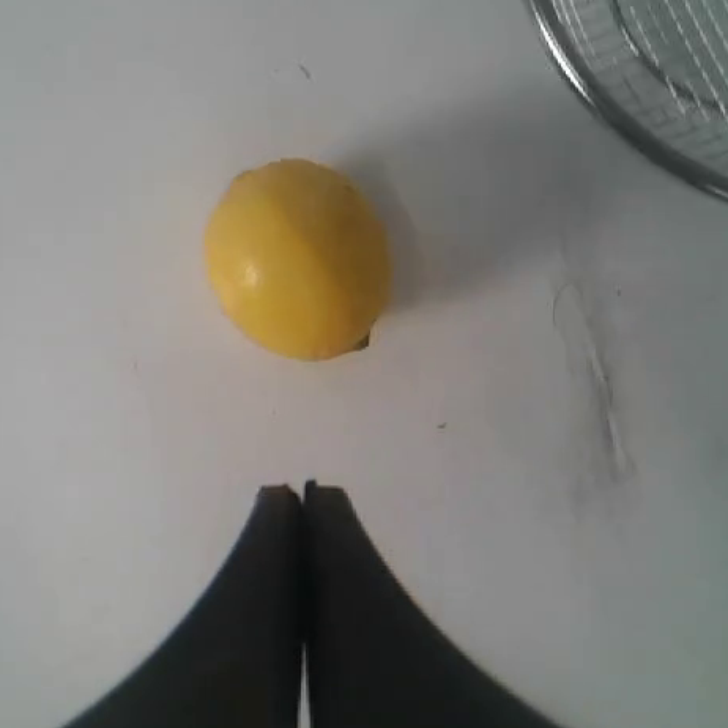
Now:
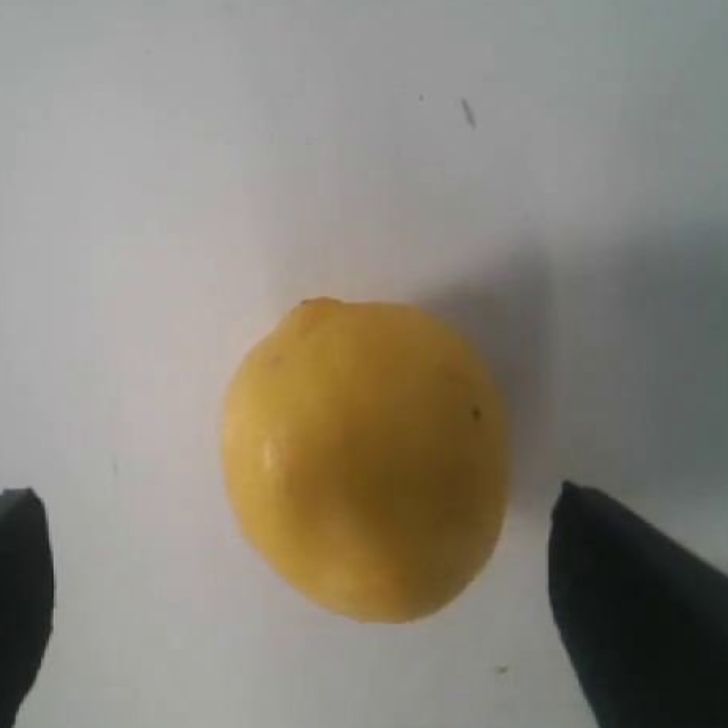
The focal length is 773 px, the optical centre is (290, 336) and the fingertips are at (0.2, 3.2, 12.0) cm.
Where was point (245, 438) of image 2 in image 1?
[224, 242]
